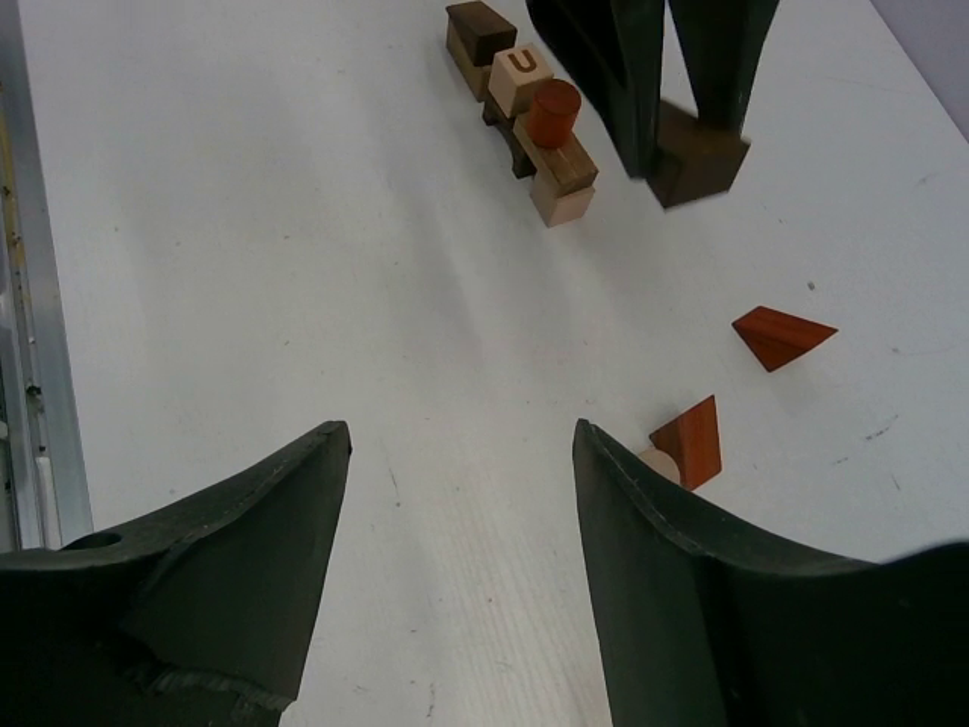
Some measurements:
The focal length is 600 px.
Q1. Is the red-brown cylinder narrow enough to fit between the fingers when they open to 10 mm? Answer yes or no.
A1. no

Q2. To drag the dark block at x=483, y=28 across to the tan block at x=568, y=208, does it go up or down in the image?
A2. down

Q3. where is the tan block at x=568, y=208 relative to the red-brown cylinder at x=554, y=114 in camera left/right, up/down, forward/back terms?
A3. right 14 mm, then down 44 mm, then forward 45 mm

